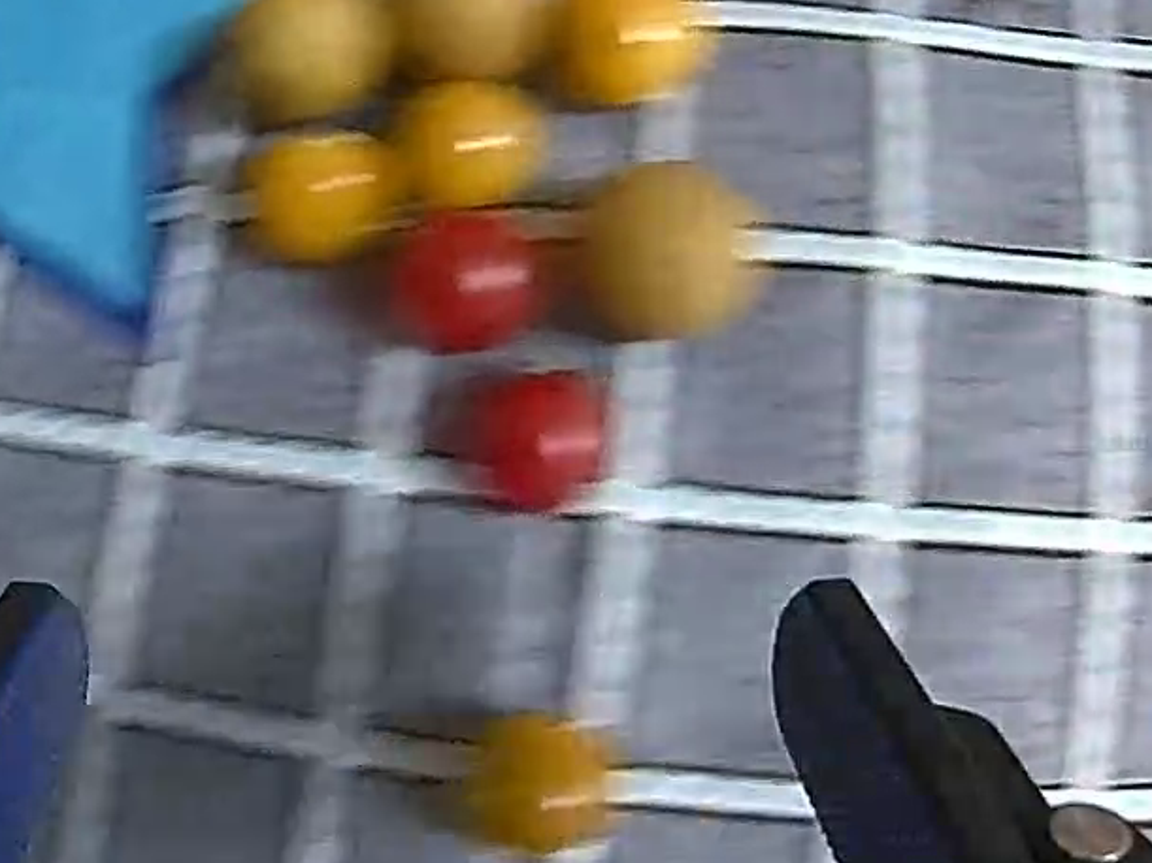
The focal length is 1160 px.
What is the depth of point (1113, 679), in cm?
15.2
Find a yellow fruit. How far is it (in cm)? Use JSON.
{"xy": [323, 195], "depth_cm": 18.1}
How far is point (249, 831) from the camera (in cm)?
16.7
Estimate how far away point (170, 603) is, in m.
0.181
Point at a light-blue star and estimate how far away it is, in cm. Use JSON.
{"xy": [8, 49], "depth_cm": 22.2}
